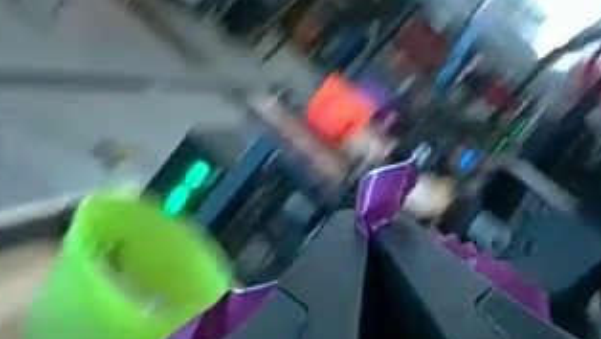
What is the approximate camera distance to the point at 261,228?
104.97 inches

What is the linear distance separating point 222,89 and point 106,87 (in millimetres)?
1547

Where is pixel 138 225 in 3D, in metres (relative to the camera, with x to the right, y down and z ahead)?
(-0.147, 0.050, 0.570)

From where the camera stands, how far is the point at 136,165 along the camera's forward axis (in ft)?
9.52

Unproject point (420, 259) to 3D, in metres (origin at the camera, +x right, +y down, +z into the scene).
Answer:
(0.016, 0.012, 0.084)

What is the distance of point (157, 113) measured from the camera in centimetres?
357.8

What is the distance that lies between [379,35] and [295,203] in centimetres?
258.2

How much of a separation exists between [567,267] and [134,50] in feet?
13.91

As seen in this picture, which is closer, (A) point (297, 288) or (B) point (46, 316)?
(A) point (297, 288)

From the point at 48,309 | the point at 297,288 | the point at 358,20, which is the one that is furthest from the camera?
the point at 358,20

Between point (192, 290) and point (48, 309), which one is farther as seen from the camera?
point (192, 290)

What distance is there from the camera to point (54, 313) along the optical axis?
477 millimetres

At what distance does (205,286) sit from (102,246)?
10.1 centimetres

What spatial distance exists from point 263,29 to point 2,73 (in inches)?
101.66

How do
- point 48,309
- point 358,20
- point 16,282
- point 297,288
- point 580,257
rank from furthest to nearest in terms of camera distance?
point 358,20, point 16,282, point 48,309, point 580,257, point 297,288

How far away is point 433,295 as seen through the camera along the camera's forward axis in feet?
0.24

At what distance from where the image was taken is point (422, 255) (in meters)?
0.09

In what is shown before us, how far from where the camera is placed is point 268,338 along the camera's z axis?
64mm

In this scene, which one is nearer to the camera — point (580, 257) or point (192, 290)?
point (580, 257)

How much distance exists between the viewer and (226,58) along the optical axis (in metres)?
5.10

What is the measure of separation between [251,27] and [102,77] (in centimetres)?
183.1

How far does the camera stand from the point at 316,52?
4972 millimetres

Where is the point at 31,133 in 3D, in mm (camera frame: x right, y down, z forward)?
(-1088, -150, 2521)
